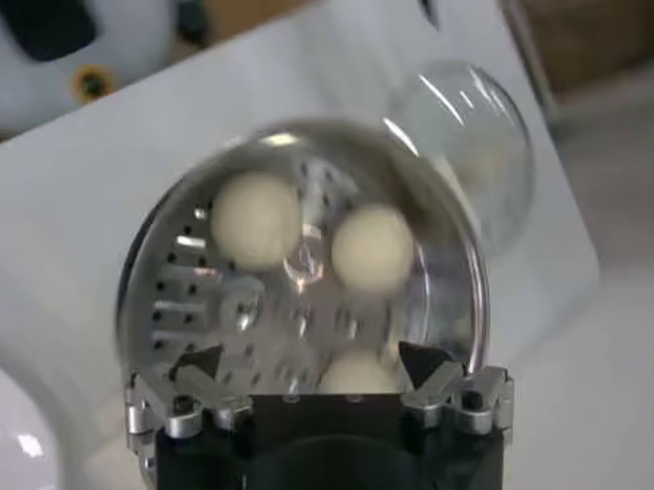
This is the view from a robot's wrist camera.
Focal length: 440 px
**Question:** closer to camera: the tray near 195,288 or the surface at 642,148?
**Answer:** tray near 195,288

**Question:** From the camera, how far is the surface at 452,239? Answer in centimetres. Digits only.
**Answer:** 38.8

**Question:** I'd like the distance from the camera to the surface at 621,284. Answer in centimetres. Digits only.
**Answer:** 78.2

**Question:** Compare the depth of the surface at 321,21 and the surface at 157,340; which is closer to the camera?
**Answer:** surface at 157,340

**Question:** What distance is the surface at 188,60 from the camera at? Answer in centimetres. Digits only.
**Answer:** 48.9

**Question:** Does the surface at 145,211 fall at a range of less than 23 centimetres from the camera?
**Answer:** No.

